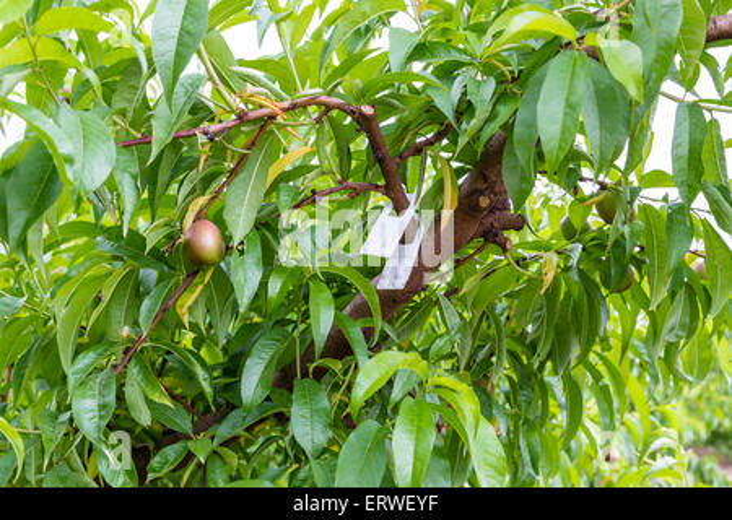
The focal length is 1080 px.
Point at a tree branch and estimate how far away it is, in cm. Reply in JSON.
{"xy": [342, 189], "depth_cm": 117.5}
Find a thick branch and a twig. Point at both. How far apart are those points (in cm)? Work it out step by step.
Thick branch: at (464, 226), depth ≈ 123.4 cm
Twig: at (156, 320), depth ≈ 117.1 cm
Gap across the image ≈ 35.4 cm
Depth gap = 123.4 − 117.1 = 6.3 cm
Distance = √(gap across the image² + depth gap²) = √(35.4² + 6.3²) = 36.0 cm
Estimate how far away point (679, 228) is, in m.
1.118
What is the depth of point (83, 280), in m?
1.194
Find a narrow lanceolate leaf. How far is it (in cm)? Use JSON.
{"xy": [562, 104], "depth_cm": 96.1}
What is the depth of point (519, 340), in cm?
140.7
